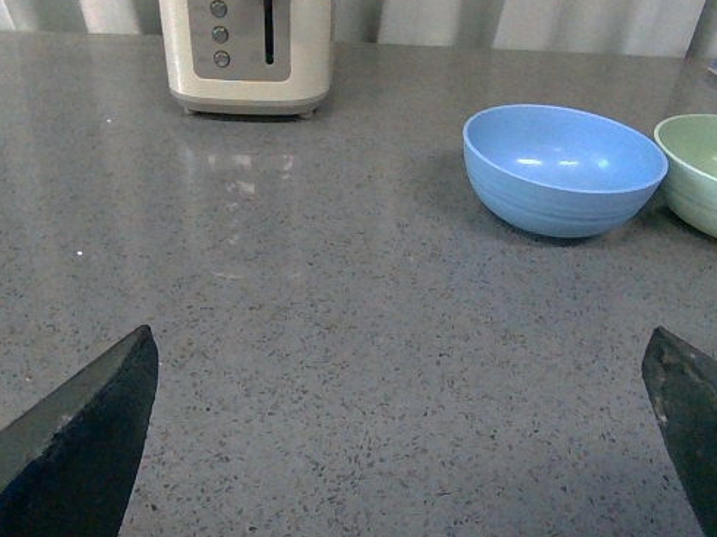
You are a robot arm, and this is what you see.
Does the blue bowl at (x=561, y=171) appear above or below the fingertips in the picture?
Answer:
The blue bowl at (x=561, y=171) appears above the fingertips in the picture.
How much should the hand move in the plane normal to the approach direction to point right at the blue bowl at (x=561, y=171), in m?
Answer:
To line the gripper up with the blue bowl at (x=561, y=171) in its own frame, it should move 0.161m to the right and 0.118m down.
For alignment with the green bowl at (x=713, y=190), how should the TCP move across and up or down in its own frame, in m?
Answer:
The gripper should go 0.226m to the right and 0.094m down.
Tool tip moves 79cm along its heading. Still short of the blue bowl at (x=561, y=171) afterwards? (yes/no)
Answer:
No
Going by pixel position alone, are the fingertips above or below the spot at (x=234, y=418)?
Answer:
In the picture, the fingertips are above the spot at (x=234, y=418).
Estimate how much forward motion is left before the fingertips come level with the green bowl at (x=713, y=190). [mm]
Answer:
About 249mm.
